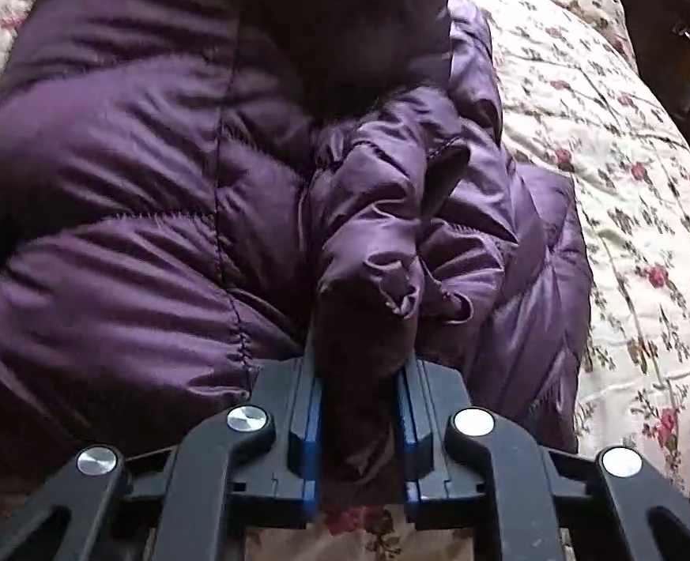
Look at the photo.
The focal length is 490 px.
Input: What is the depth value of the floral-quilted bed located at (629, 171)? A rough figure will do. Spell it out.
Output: thirty-six centimetres
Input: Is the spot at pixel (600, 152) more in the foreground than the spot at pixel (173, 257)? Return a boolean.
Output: false
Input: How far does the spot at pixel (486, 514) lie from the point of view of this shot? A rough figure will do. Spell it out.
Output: six centimetres
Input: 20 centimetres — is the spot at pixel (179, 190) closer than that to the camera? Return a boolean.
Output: true
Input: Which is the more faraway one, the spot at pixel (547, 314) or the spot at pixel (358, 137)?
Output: the spot at pixel (547, 314)
